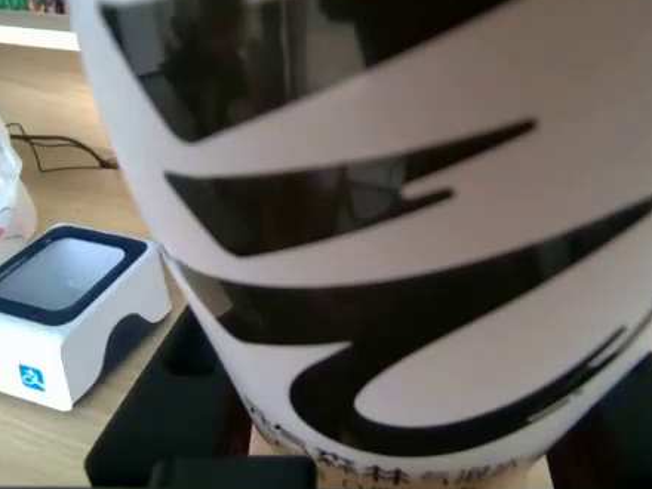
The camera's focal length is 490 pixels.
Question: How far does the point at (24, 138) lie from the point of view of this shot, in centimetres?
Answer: 67.6

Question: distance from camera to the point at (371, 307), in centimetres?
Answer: 5.1

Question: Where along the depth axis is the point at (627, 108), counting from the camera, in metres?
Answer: 0.038

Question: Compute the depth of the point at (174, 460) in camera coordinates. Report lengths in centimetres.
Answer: 6.8

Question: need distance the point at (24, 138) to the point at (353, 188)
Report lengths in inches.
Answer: 30.2

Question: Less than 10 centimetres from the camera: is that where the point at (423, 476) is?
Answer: yes

